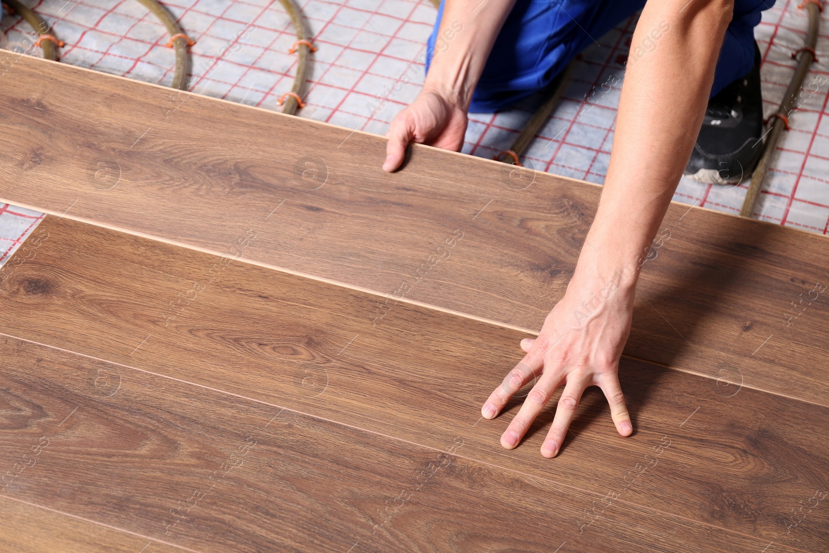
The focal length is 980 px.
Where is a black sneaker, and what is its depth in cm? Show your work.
Pixel: (730, 132)
Edge pixels: (711, 182), (758, 49)
Size in the image = √((758 − 711)² + (182 − 49)²) = 141 px
True size ≈ 16.0 cm
Distance = focal length × true size / size in the image = 980 × 16.0 / 141 = 111.2 cm
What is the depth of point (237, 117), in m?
0.95
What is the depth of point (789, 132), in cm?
115.9
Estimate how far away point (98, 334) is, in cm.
80.8
